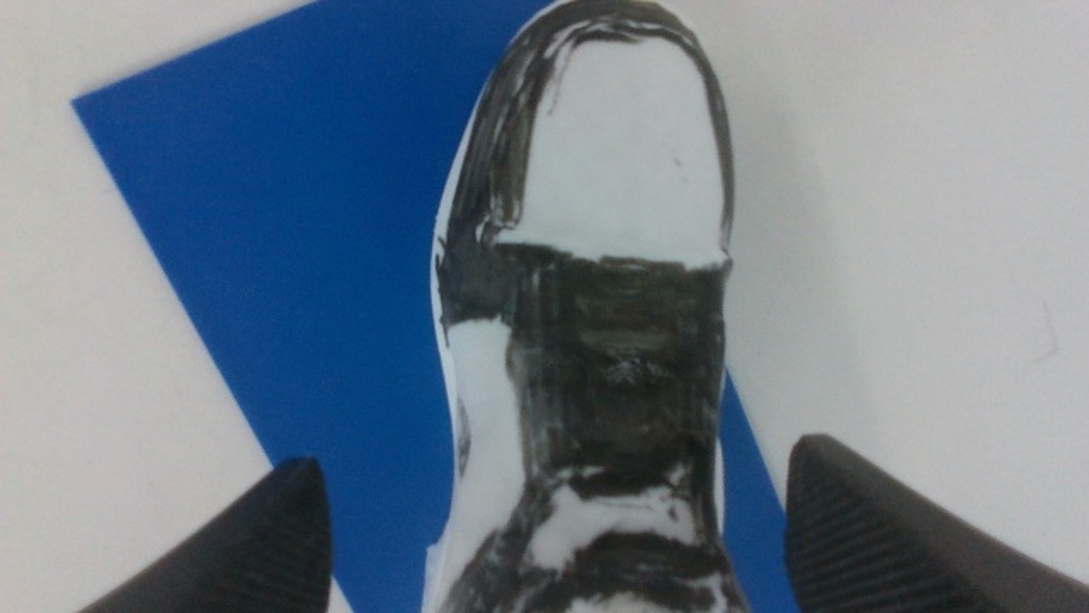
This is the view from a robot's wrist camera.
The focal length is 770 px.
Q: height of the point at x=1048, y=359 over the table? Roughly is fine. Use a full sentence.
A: Measured up from the table, the point at x=1048, y=359 is at 0 cm.
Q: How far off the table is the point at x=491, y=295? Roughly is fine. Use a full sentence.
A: The point at x=491, y=295 is 4 cm above the table.
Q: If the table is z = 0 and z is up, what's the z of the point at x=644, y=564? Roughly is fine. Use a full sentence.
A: The point at x=644, y=564 is 7 cm above the table.
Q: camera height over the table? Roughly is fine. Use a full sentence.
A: The camera is 16 cm above the table.
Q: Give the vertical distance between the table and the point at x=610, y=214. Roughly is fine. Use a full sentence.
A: Measured up from the table, the point at x=610, y=214 is at 5 cm.
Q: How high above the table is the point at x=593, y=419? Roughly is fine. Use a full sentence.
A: Relative to the table, the height of the point at x=593, y=419 is 6 cm.
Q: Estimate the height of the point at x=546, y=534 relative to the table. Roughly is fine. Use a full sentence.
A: The point at x=546, y=534 is 7 cm above the table.
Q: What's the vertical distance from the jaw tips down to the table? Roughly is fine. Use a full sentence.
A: The fingertips are 5 cm off the table.
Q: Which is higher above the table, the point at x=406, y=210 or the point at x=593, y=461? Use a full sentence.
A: The one that's higher is the point at x=593, y=461.
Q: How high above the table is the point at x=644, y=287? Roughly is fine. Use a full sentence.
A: The point at x=644, y=287 is 5 cm above the table.
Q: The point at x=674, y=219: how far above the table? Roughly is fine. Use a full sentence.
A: Relative to the table, the height of the point at x=674, y=219 is 4 cm.
